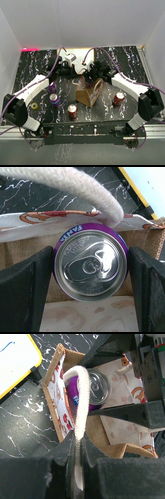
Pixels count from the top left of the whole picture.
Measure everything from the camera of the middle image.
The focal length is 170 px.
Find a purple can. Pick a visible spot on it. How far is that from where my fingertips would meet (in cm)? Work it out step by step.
Where the fingertips would meet: pixel (92, 249), depth ≈ 14.9 cm
Purple can: pixel (90, 271), depth ≈ 12.5 cm
Forward = object depth − fingertip depth = 12.5 − 14.9 = -2.4 cm
Right of the fingertips ≈ 0.0 cm
Down from the fingertips ≈ 1.4 cm
Distance = √(forward² + right² + down²) = √((-2.4)² + 0.0² + 1.4²) = 2.8 cm
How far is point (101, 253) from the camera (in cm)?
12.6
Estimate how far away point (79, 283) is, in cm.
12.5
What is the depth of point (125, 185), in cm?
29.3
